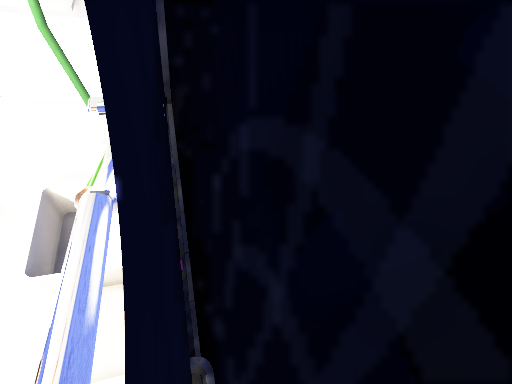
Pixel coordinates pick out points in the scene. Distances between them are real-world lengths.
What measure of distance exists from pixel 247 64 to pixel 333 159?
0.401ft

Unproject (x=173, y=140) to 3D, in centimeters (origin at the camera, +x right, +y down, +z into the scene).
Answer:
(-77.5, -48.4, 255.3)

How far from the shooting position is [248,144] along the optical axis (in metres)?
0.205

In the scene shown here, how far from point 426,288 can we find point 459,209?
0.87 inches

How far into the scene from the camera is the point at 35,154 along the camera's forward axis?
2193 mm

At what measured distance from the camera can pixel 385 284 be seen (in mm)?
80

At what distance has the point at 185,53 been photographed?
0.658 m

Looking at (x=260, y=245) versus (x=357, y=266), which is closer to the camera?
(x=357, y=266)

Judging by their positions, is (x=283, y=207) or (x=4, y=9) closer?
(x=283, y=207)

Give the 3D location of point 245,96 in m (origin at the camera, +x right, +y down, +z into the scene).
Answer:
(-0.008, -0.070, 0.200)

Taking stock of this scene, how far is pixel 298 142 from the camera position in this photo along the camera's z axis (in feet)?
0.410

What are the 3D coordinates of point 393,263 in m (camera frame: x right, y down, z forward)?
(0.038, 0.020, 0.076)

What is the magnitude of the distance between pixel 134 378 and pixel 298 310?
5.45 inches

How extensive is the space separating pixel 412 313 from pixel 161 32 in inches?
106.78

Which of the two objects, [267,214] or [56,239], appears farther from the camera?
[56,239]

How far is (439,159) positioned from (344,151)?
0.035m

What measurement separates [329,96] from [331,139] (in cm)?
1.5

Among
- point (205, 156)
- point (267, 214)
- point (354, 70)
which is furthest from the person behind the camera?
point (205, 156)

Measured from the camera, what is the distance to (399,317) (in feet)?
0.248

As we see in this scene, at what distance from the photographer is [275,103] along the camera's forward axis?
14.7cm

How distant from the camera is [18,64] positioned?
220.5cm

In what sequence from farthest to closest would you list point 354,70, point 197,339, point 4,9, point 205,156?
point 4,9 > point 197,339 > point 205,156 > point 354,70

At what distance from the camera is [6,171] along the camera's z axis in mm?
2062
